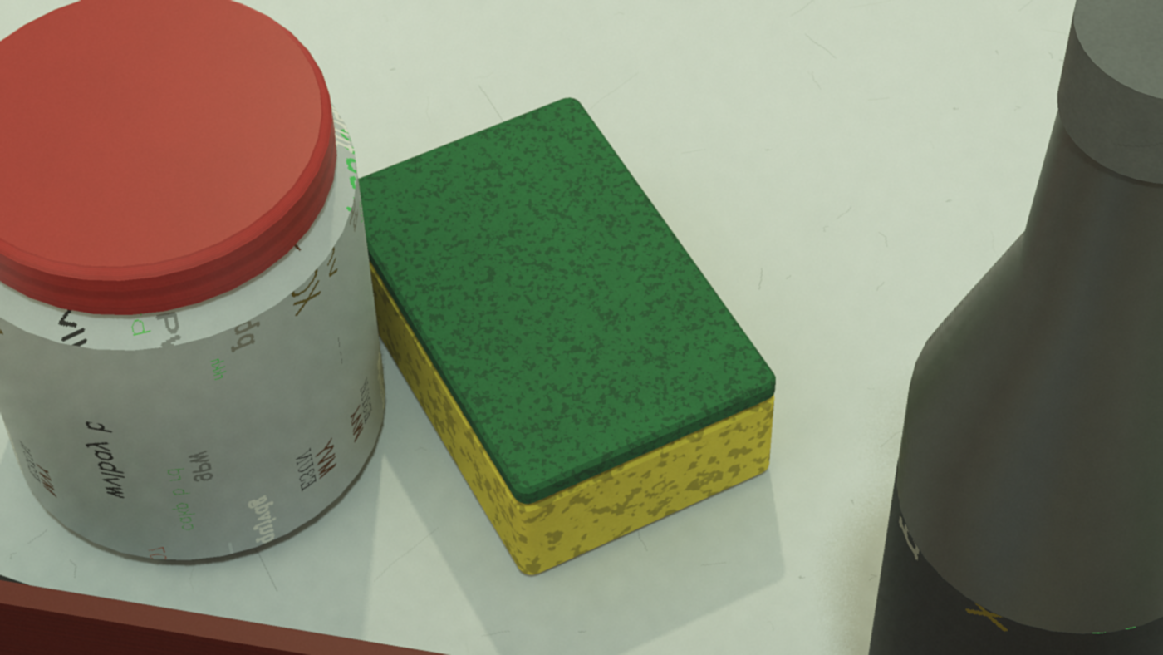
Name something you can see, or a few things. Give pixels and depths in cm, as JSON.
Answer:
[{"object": "jar", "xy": [180, 278], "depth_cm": 49.0}]

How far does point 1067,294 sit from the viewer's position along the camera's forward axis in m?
0.38

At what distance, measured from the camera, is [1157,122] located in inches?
13.48

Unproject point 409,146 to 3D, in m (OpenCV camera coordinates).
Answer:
(-0.045, -0.047, 0.646)

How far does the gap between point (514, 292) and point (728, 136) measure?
103 mm

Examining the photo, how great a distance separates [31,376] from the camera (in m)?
0.52

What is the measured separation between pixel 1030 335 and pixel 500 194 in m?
0.22

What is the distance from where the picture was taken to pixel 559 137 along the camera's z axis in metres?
0.60

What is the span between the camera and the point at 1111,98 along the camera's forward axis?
1.129 ft

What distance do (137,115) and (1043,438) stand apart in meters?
0.21

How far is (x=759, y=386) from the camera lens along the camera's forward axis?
0.55 meters

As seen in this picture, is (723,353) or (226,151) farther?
(723,353)

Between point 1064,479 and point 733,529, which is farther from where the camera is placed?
point 733,529

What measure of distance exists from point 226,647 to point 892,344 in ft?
0.67

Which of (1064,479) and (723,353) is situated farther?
(723,353)

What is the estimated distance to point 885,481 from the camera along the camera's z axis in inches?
22.80

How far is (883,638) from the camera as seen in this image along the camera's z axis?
469 mm

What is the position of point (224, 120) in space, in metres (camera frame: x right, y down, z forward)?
(-0.074, -0.043, 0.511)
